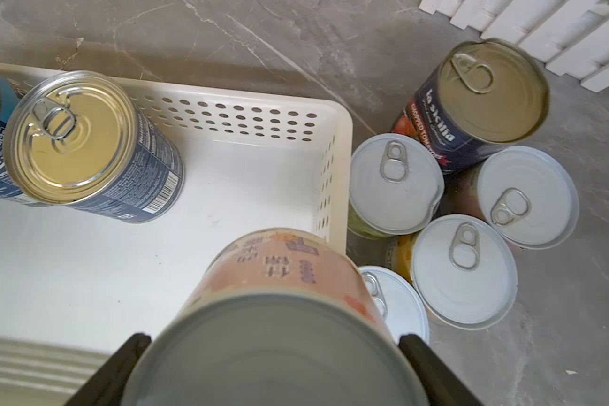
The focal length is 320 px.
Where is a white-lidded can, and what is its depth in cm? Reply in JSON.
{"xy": [464, 265], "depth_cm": 23.1}
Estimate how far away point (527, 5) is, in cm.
29.6
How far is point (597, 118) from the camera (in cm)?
32.3
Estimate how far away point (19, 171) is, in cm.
20.1
